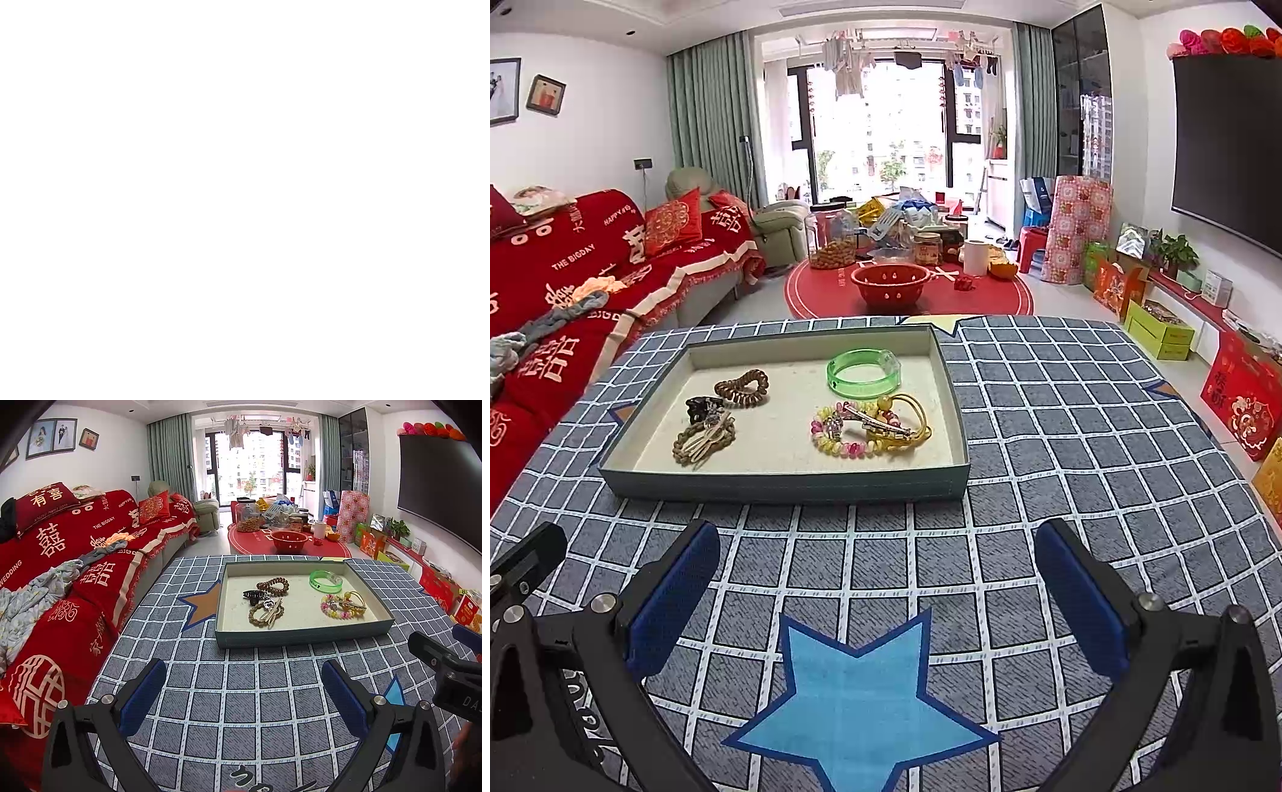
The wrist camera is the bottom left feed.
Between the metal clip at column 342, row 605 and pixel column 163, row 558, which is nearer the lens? metal clip at column 342, row 605
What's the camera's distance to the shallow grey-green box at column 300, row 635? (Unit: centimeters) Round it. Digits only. 24
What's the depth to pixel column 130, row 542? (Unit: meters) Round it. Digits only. 1.08
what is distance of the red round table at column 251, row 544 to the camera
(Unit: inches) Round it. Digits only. 37
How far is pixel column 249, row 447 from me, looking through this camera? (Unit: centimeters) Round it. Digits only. 318
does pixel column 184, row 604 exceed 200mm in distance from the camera yep
